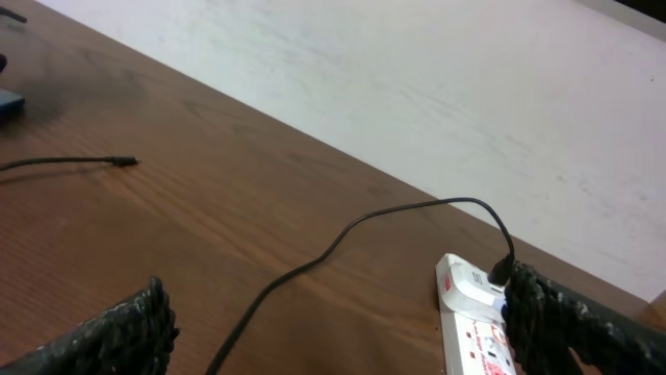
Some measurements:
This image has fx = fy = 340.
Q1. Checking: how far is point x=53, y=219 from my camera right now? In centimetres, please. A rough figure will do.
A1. ~28 centimetres

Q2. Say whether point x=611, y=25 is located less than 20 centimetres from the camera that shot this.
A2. no

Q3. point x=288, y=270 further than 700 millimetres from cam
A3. no

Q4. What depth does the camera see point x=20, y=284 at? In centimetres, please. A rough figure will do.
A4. ~23 centimetres

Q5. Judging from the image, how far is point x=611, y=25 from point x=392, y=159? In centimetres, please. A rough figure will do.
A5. ~36 centimetres

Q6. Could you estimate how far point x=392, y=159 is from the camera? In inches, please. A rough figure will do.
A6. ~24 inches

